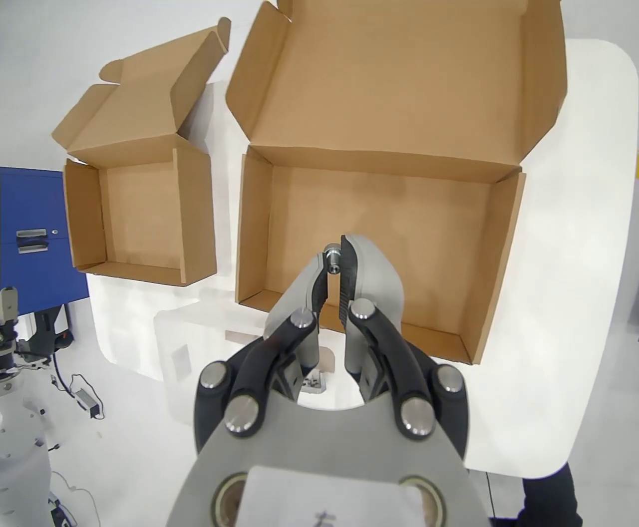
> I'd like the distance from the camera to pixel (98, 325).
1. 56cm
2. 29cm
1.
> What's the distance from my viewpoint to pixel (300, 165)?
1. 11cm
2. 34cm
3. 16cm
4. 23cm
2.
> Which has the lower depth value, pixel (304, 297) or pixel (489, 225)?
1. pixel (489, 225)
2. pixel (304, 297)
2.
> Say the depth of pixel (193, 172).
1. 12cm
2. 36cm
3. 63cm
4. 21cm
2.
> what is distance of pixel (587, 378) to the camera
1. 29cm
2. 14cm
1.
